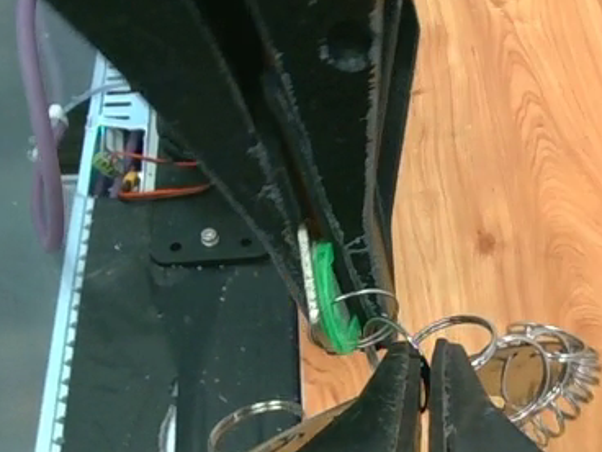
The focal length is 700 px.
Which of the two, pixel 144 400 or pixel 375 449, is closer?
pixel 375 449

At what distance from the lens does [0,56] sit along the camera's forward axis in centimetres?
53.3

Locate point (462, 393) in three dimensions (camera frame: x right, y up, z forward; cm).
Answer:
(2.5, -2.6, 10.4)

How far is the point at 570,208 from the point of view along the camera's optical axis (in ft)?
1.41

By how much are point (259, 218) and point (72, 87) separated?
416mm

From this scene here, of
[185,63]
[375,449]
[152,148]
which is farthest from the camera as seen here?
[152,148]

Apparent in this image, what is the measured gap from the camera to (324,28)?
0.10 m

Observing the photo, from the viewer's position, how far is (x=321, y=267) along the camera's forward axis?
138 millimetres

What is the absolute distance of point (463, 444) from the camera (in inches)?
3.32

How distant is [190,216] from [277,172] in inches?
12.40

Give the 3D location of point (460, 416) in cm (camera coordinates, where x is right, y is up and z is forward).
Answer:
(2.2, -2.7, 9.5)

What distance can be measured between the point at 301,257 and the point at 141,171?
34.4 cm

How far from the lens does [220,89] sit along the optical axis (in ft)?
0.37

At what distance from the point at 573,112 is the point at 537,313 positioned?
165mm

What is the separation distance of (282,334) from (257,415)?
1.86 inches

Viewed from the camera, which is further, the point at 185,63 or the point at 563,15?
the point at 563,15

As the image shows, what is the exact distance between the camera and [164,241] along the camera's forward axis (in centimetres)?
42.8

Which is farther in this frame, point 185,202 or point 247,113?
point 185,202

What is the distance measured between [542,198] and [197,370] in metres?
0.23

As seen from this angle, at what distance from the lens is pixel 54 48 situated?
535 mm

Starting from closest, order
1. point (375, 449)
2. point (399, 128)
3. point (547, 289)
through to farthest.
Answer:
point (375, 449)
point (399, 128)
point (547, 289)

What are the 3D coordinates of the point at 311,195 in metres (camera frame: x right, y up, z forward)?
(0.002, 0.005, 0.130)

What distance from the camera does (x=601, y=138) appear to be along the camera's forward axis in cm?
46.0
